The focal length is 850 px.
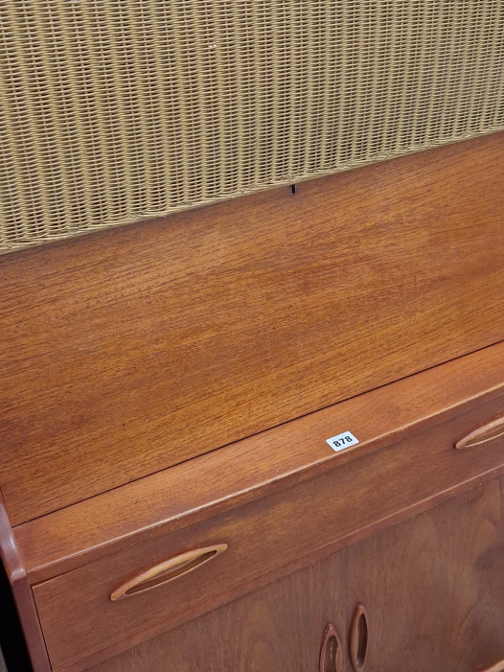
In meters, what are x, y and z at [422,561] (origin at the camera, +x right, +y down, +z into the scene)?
(0.23, 0.30, 1.14)

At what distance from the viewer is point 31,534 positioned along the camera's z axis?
0.83 m

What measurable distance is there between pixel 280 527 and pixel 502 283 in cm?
40

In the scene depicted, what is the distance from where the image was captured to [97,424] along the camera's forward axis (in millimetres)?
832

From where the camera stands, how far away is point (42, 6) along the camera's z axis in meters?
0.59

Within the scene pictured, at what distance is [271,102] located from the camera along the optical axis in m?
0.72

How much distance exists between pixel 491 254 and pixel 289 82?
396mm

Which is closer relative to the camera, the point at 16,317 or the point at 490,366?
the point at 16,317

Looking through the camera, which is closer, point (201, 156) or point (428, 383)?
point (201, 156)

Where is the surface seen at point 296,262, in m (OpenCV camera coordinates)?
(0.05, -0.08, 0.87)

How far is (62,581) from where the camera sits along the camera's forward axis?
0.83 meters

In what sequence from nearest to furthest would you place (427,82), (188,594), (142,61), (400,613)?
1. (142,61)
2. (427,82)
3. (188,594)
4. (400,613)

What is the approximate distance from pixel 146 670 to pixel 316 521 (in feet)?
0.81

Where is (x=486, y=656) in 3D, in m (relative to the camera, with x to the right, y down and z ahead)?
(0.36, 0.49, 1.33)

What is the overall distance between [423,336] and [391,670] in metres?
0.51

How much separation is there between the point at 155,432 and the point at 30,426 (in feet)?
0.43

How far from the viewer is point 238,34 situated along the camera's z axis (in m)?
0.67

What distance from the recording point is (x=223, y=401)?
2.95 feet

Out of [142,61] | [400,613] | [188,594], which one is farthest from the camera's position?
[400,613]

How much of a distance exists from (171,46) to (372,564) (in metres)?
0.71

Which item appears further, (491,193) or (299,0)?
(491,193)

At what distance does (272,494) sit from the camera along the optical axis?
92cm

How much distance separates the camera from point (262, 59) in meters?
0.69
